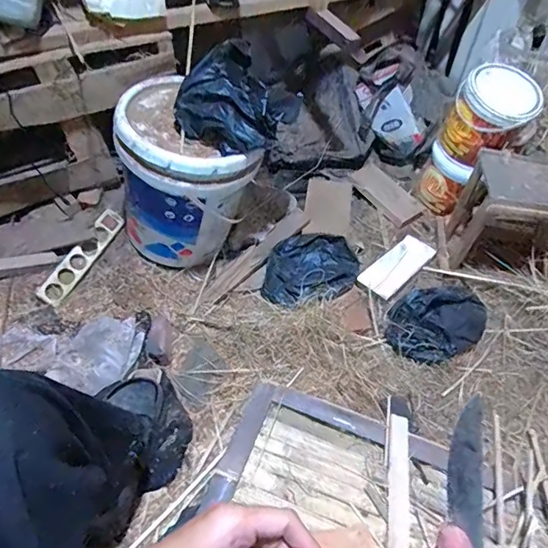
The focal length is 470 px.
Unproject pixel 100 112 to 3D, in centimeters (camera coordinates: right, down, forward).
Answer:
(-38.9, -36.3, 105.3)

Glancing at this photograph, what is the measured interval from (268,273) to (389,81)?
687 millimetres

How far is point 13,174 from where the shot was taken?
109.5cm

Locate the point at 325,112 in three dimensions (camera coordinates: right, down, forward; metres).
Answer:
(0.158, -0.490, 1.429)

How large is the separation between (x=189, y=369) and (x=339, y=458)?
485 mm

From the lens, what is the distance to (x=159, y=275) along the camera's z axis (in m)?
1.142

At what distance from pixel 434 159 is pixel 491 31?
522 millimetres

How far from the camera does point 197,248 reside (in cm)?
110.5

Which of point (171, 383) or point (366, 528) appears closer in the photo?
point (366, 528)

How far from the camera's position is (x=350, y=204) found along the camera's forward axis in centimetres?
134.1

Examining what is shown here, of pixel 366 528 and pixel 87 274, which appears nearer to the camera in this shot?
pixel 366 528

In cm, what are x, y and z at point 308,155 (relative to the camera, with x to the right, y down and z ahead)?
(10.2, -35.6, 140.9)

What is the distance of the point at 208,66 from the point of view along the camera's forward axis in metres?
0.888

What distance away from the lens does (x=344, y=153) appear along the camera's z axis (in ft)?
4.714

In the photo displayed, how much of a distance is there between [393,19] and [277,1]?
71.2 centimetres

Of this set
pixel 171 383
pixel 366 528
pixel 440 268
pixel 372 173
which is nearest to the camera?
pixel 366 528

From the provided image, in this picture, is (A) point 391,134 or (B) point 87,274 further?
(A) point 391,134

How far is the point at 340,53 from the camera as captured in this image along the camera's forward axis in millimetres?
1368

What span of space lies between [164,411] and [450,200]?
0.940 m

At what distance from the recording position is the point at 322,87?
1407mm

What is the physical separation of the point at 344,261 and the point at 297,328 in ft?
0.741

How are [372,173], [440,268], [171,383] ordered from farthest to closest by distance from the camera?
[372,173], [440,268], [171,383]

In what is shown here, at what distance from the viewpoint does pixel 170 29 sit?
99.9cm
